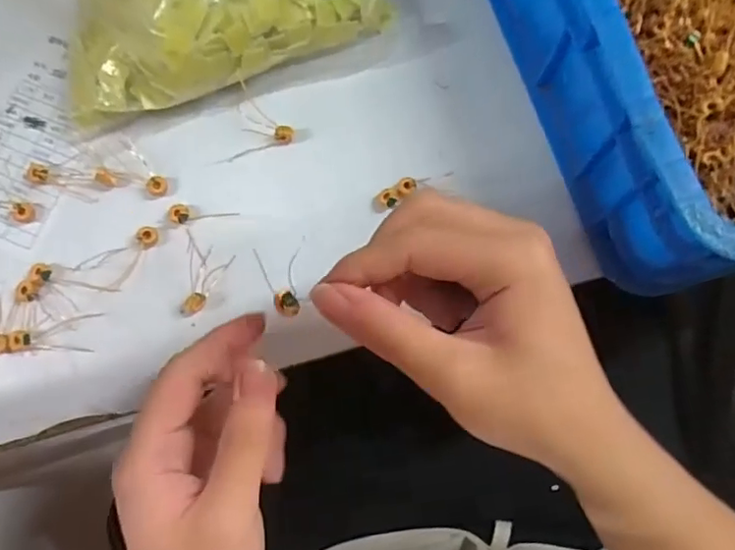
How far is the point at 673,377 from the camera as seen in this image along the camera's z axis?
543mm

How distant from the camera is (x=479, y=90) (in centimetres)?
34.6

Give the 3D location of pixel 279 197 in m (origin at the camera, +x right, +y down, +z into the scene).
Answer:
(-0.052, -0.046, 0.340)

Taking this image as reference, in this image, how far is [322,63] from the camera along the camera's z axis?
349 mm

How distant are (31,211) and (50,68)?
0.312 ft

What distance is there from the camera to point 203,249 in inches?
12.85

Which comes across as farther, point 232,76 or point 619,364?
point 619,364

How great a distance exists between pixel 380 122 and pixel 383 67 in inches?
1.40

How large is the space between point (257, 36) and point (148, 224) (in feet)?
0.402

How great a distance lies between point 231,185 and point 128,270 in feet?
0.250

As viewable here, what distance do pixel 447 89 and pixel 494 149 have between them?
49 mm

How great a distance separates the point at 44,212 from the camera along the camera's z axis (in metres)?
0.332

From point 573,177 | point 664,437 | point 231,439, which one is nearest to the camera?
point 231,439

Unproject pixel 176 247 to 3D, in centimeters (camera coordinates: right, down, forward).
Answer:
(-10.9, -1.5, 32.6)

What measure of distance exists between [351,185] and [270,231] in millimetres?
56

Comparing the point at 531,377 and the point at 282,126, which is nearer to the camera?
the point at 531,377

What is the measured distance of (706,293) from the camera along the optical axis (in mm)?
526

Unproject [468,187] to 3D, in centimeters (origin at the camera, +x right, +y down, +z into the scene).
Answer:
(6.0, -5.2, 33.8)

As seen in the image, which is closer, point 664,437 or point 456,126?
point 456,126

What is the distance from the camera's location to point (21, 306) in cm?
31.6

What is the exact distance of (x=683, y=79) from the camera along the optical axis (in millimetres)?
294

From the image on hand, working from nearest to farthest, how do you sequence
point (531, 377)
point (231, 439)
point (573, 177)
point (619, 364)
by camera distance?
point (531, 377)
point (231, 439)
point (573, 177)
point (619, 364)

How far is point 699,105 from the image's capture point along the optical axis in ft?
0.950
